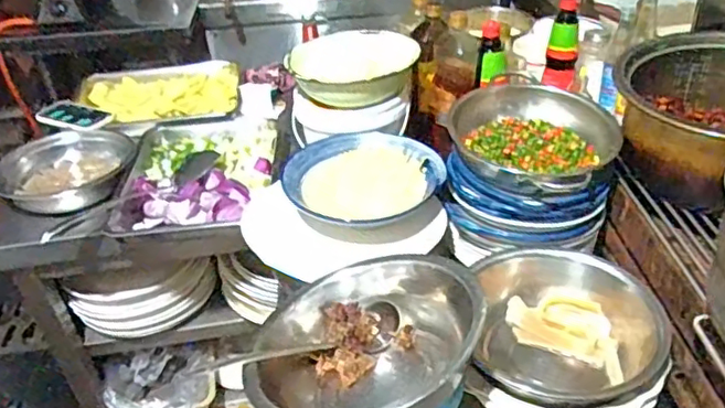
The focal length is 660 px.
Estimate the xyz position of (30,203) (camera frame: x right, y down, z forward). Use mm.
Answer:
(-622, 0, 1276)

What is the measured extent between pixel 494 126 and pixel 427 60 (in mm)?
275

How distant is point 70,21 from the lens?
2.31 metres

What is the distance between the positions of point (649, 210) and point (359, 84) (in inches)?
19.56

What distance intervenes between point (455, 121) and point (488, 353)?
393 millimetres

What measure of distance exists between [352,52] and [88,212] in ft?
1.79

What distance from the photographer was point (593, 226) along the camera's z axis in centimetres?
101.0

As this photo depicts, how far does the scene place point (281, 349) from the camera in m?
0.83

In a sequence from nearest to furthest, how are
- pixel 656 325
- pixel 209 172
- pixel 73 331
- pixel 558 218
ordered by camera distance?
pixel 656 325 < pixel 558 218 < pixel 209 172 < pixel 73 331

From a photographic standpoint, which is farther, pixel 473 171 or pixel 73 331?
pixel 73 331

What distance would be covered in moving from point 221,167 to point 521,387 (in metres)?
0.75

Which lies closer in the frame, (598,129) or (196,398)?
(598,129)

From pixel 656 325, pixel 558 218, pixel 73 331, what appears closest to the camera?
pixel 656 325

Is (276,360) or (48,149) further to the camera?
(48,149)

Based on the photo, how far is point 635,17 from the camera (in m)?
1.28

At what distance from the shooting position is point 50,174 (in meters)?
1.35

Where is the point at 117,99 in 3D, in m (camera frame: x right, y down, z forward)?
(-0.577, -0.245, 1.609)

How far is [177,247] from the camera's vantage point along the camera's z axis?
1.34 m

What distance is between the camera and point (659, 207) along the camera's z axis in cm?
94.8

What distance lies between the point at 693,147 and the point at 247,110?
0.94 meters

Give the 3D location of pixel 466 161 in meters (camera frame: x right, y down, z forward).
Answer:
(0.164, -0.067, 1.043)

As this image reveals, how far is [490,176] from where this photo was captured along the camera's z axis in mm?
1018

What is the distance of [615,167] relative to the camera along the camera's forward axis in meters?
1.01
